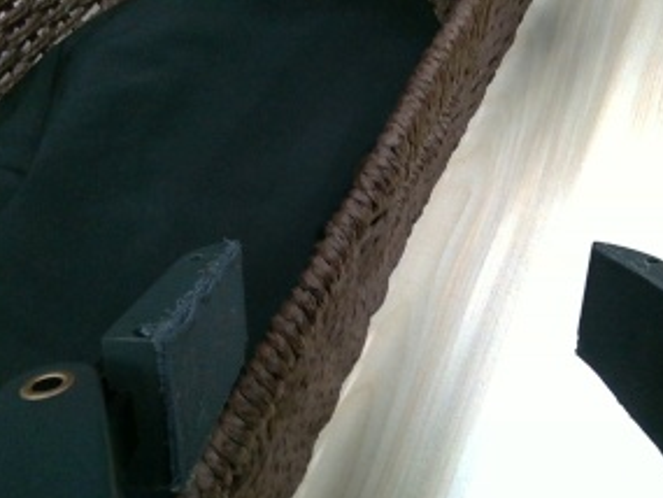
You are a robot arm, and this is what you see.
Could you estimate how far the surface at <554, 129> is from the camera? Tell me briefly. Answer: Measured from the camera, the surface at <554, 129> is 10.8 inches away.
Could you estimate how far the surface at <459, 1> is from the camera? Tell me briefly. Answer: Measured from the camera, the surface at <459, 1> is 6.2 inches away.
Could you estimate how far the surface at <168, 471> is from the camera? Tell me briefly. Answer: Measured from the camera, the surface at <168, 471> is 2.8 inches away.
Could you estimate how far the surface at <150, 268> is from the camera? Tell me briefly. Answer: Measured from the camera, the surface at <150, 268> is 8.4 inches away.
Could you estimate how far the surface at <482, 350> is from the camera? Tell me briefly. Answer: Measured from the camera, the surface at <482, 350> is 9.0 inches away.
